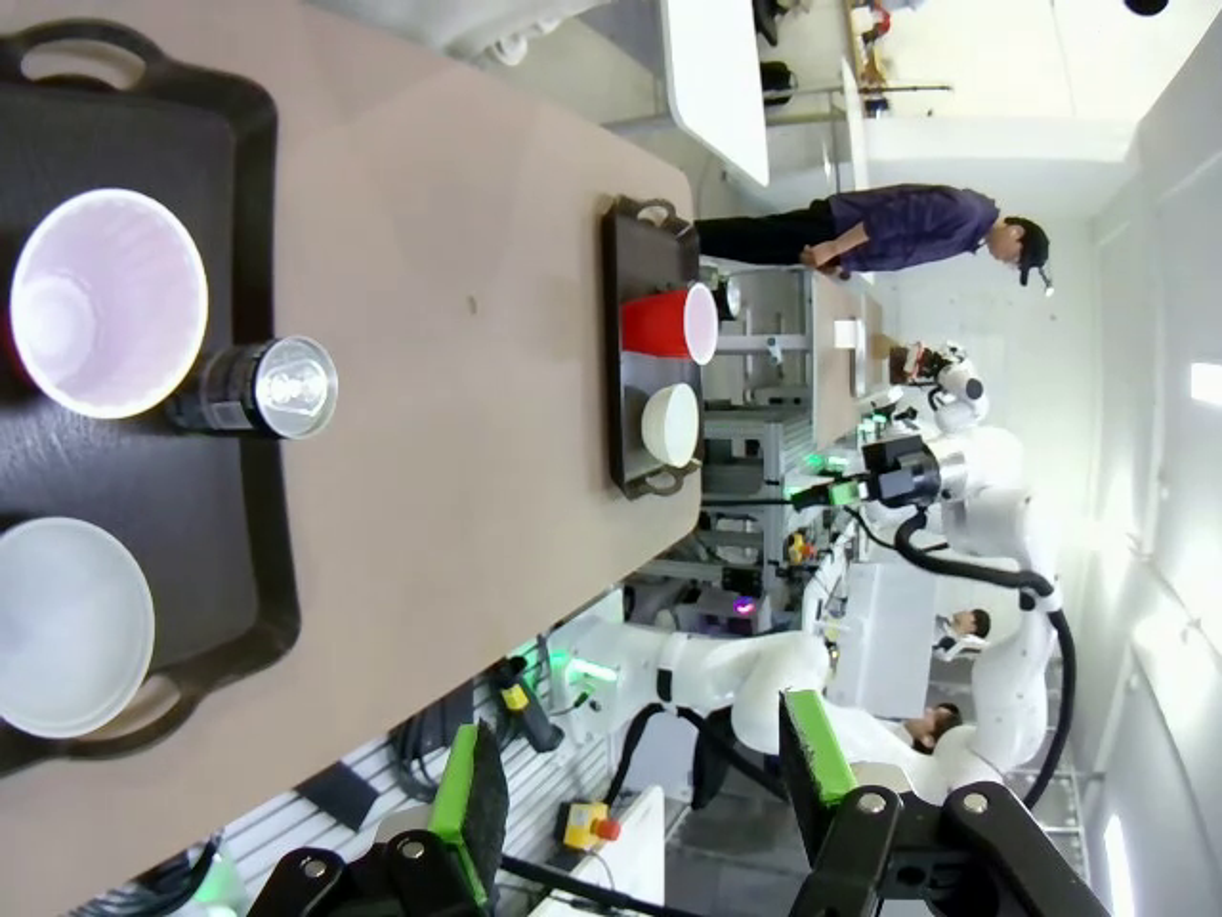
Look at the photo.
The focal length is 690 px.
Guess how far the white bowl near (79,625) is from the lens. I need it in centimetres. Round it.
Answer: 32 cm.
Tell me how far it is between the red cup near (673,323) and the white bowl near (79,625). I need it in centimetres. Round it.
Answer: 80 cm.
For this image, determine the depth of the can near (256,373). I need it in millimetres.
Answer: 357 mm.
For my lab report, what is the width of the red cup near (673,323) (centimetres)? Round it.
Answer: 9 cm.
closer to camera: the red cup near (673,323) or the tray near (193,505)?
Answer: The tray.
